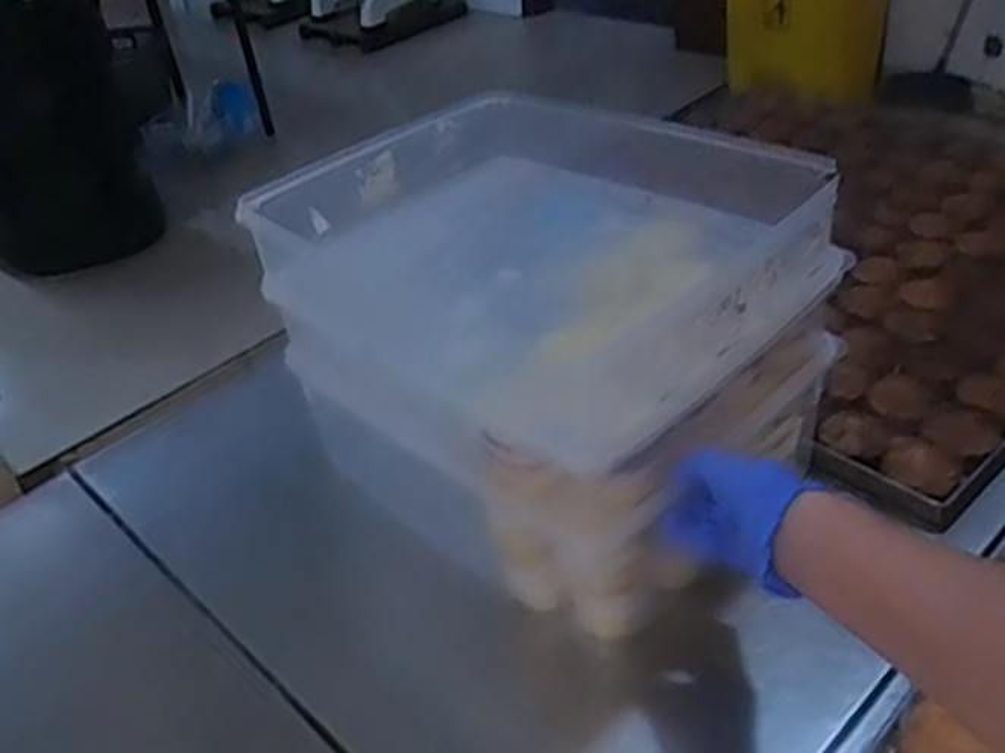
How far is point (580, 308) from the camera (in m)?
0.66
